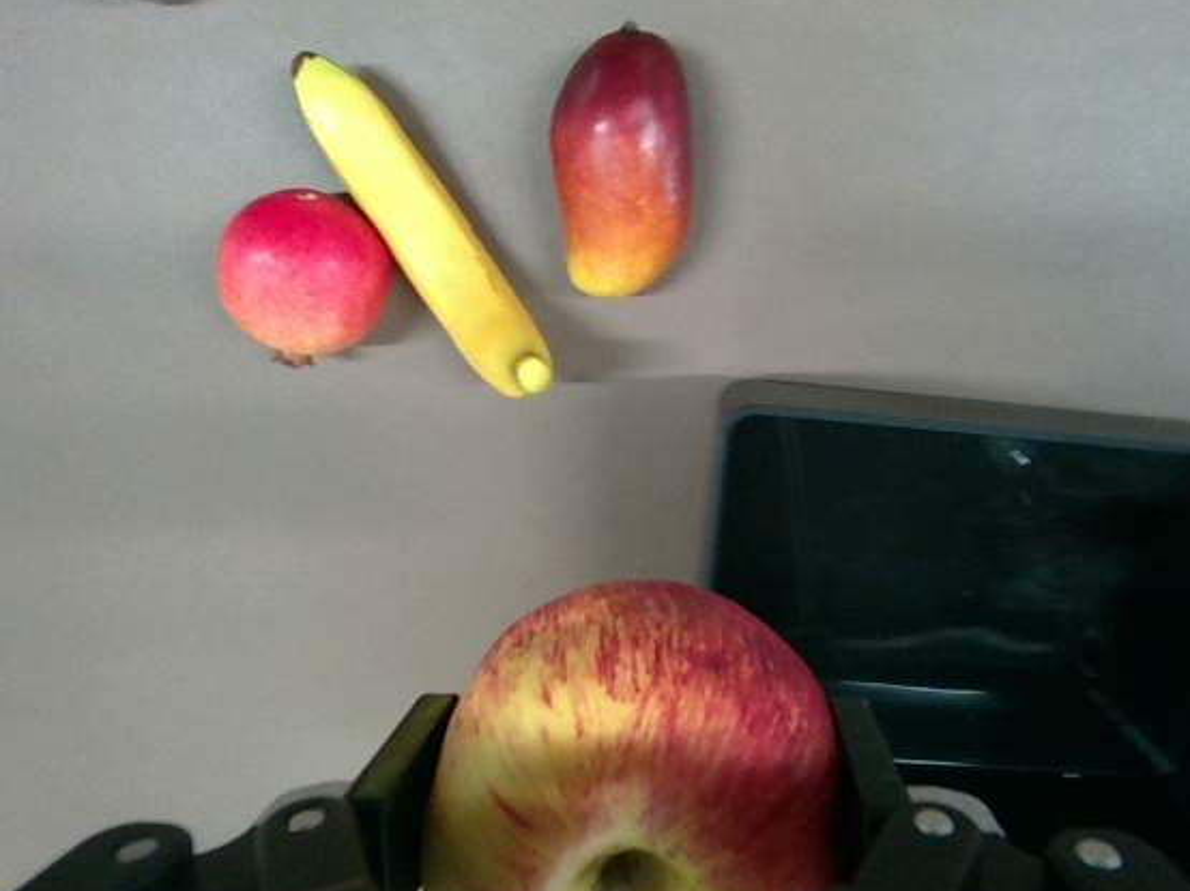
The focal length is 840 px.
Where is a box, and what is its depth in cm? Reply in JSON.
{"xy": [1096, 617], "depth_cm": 50.4}
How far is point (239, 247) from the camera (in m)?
0.37
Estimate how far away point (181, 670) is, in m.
0.52
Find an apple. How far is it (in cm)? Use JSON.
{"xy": [636, 778], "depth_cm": 12.4}
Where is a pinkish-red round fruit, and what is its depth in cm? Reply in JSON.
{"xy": [303, 267], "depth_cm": 37.7}
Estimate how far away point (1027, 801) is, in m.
0.49
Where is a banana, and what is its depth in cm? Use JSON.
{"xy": [383, 170], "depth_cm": 39.3}
